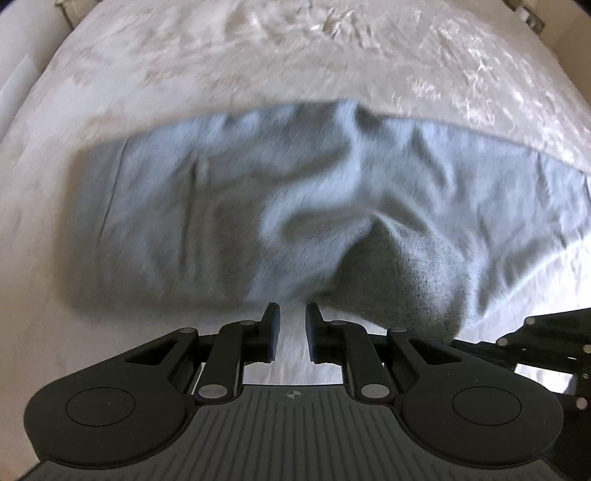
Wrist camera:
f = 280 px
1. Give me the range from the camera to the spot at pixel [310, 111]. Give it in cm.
21.6 centimeters
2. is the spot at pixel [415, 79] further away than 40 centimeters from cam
No
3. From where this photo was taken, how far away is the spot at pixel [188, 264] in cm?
17.6 centimeters
